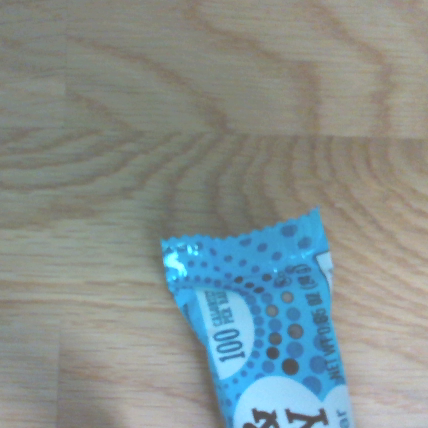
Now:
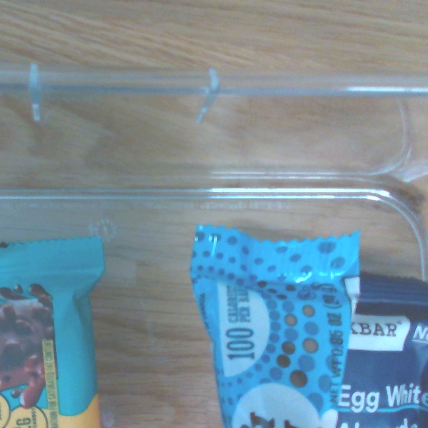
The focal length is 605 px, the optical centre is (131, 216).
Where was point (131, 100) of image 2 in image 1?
out of view
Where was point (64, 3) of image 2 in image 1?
out of view
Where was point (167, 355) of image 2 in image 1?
out of view
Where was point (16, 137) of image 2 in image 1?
out of view
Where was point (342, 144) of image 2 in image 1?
out of view
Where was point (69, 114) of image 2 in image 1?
out of view
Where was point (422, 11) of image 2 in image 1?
out of view
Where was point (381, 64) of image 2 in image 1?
out of view
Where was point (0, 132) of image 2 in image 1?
out of view
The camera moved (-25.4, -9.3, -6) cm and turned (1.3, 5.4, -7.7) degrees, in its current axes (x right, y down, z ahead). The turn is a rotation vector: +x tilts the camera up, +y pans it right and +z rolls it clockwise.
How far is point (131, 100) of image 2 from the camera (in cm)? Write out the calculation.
Match in image 1: out of view, so can't triangulate
Depth ≈ 23.6 cm
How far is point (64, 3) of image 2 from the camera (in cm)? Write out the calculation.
Match in image 1: out of view, so can't triangulate
Depth ≈ 23.6 cm
